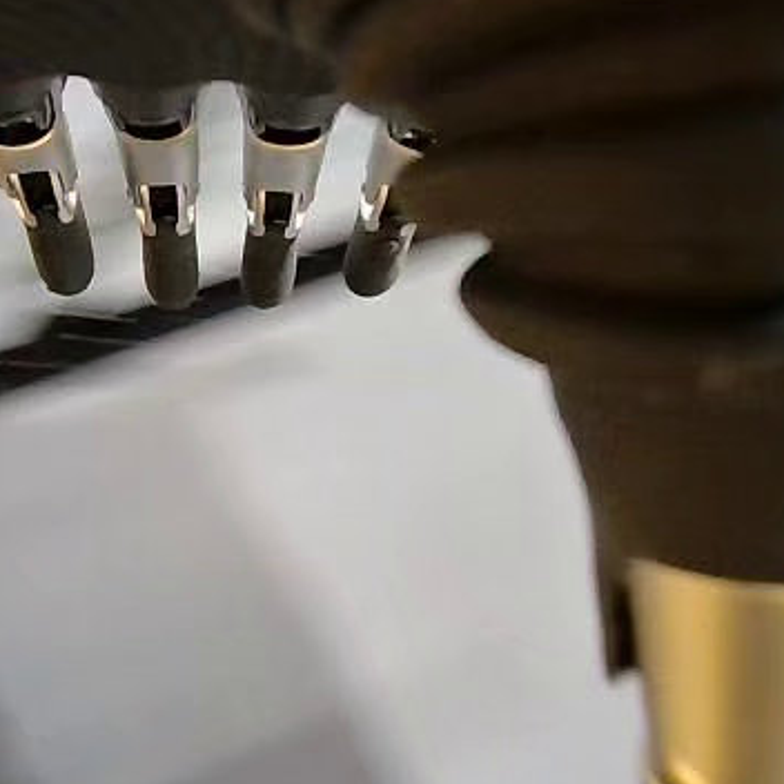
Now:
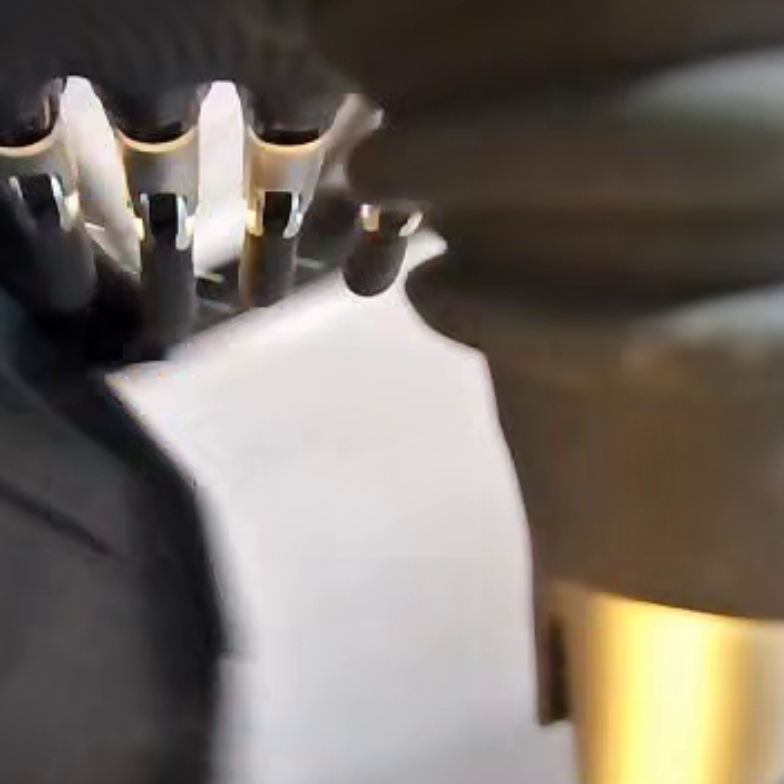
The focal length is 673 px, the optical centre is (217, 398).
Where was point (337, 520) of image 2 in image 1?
[66, 574]
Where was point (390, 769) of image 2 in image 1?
out of view
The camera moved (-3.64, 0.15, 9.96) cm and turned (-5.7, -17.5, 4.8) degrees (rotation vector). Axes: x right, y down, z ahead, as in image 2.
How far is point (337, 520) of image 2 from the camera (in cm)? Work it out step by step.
Match in image 1: (66, 574)
Lens distortion: small
Corrected for the turn = (66, 574) rotated by (5.7, 17.5, -4.8) degrees = (287, 504)
Disparity in x = 287 - 337 = -50 px
Pixels from centre = 287 - 217 = 70 px
Depth = (focal length · move right - pixels from centre · move ahead) / disparity = (673 · (-3.64) - 70 · 9.96) / (-50) = (-2449.72 - 697.2) / (-50) = -3146.92 / (-50) = 62.9 cm
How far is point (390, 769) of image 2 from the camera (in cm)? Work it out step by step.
Match in image 1: out of view, so can't triangulate
Depth by eye ≈ 52.7 cm
